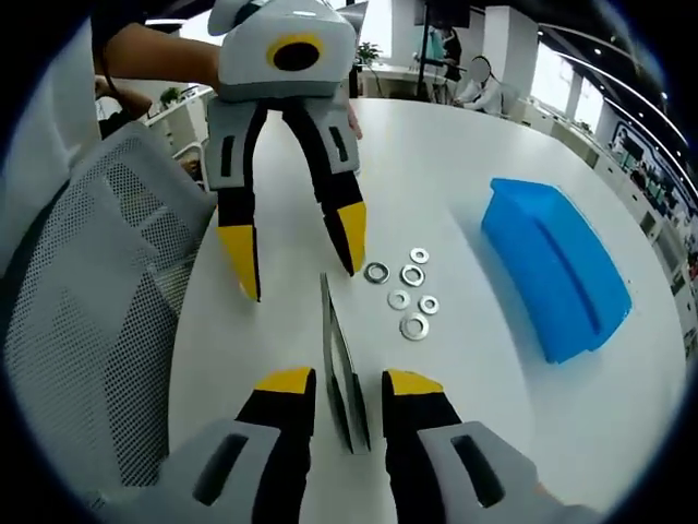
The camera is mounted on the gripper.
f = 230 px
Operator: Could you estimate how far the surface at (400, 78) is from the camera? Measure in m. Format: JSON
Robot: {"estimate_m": 1.467}
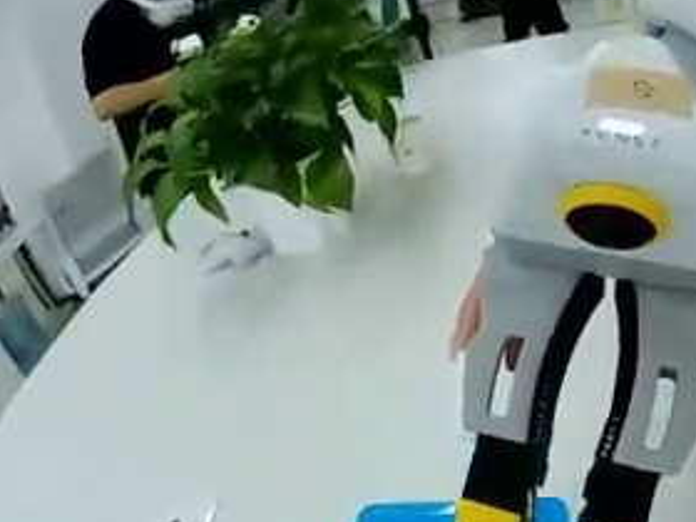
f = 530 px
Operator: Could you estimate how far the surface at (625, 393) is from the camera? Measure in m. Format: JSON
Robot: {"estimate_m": 0.140}
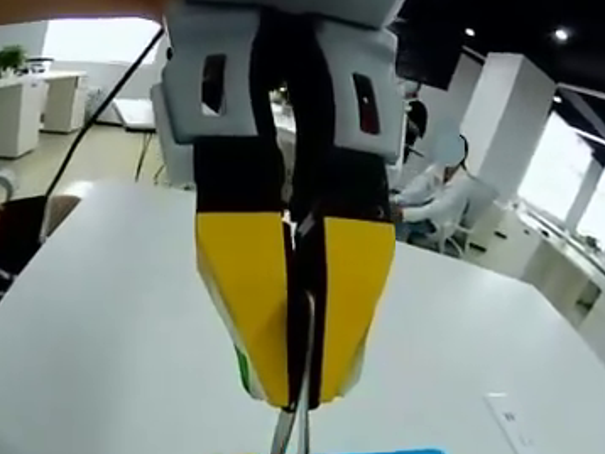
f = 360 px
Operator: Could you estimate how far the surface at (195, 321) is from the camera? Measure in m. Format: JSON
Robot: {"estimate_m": 0.345}
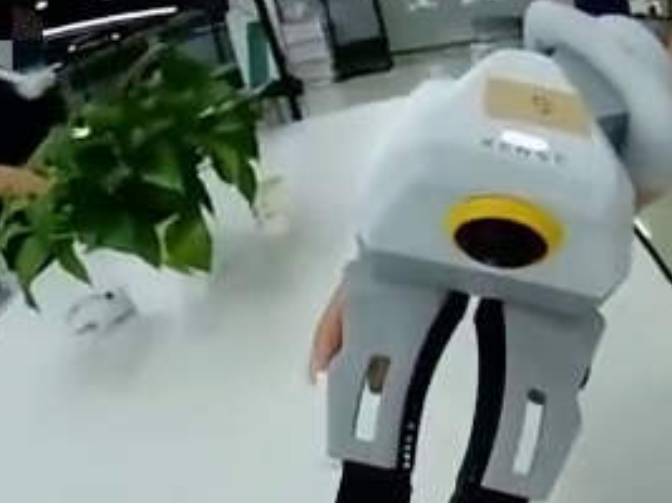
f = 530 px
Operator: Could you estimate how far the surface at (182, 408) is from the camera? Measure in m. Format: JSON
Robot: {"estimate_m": 0.505}
